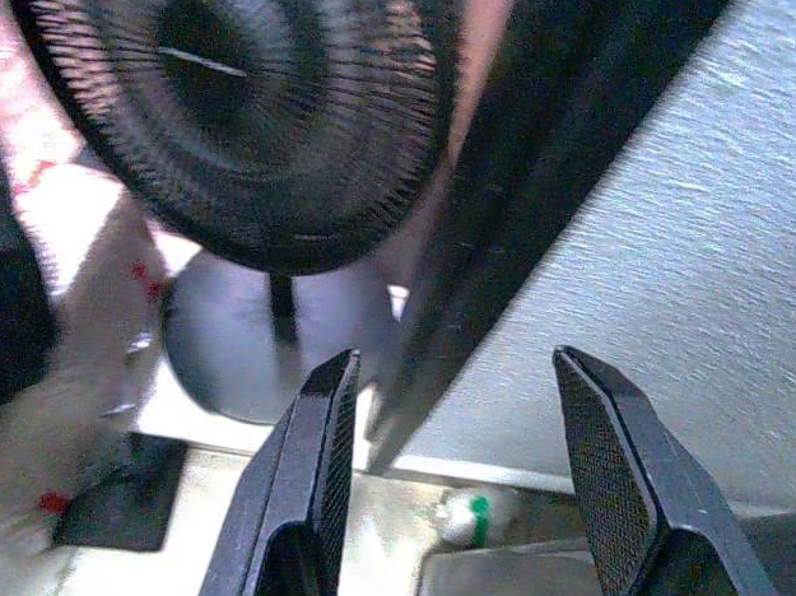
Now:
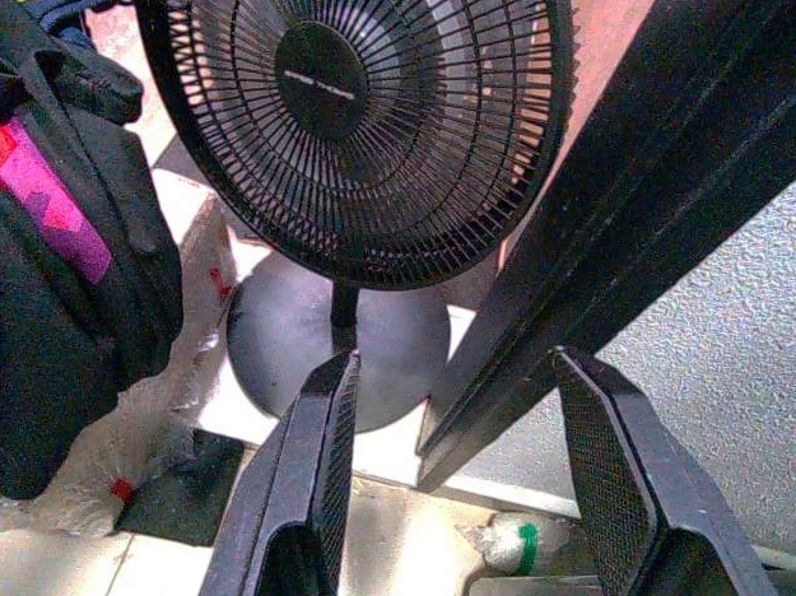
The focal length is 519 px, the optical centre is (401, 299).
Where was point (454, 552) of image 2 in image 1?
[410, 531]
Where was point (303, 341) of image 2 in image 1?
[243, 333]
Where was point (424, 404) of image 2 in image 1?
[371, 387]
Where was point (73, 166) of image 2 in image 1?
out of view
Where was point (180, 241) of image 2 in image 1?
[92, 237]
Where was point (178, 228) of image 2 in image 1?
[90, 225]
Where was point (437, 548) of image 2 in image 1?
[392, 529]
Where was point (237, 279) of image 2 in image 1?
[167, 274]
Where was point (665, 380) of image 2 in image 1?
hidden
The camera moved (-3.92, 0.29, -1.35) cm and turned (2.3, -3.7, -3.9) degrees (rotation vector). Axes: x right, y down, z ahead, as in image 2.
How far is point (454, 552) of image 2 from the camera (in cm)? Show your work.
Same point in image 1: (410, 531)
Lens distortion: small
Without the rotation = (410, 531) rotated by (-2.3, 3.7, 3.9) degrees = (427, 558)
Disparity in x = 427 - 454 = -27 px
Pixels from centre = 427 - 401 = 26 px
Depth = (focal length × move right - pixels from centre × move ahead) / disparity = (519 × (-3.92) - 26 × (-1.35)) / (-27) = (-2034.48 - (-35.1)) / (-27) = -1999.38 / (-27) = 74.1 cm
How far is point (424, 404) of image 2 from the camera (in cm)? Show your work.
Same point in image 1: (371, 387)
Lens distortion: small
Without the rotation = (371, 387) rotated by (-2.3, 3.7, 3.9) degrees = (398, 407)
Disparity in x = 398 - 424 = -26 px
Pixels from centre = 398 - 401 = -3 px
Depth = (focal length × move right - pixels from centre × move ahead) / disparity = (519 × (-3.92) - (-3) × (-1.35)) / (-26) = (-2034.48 - 4.05) / (-26) = -2038.53 / (-26) = 78.4 cm
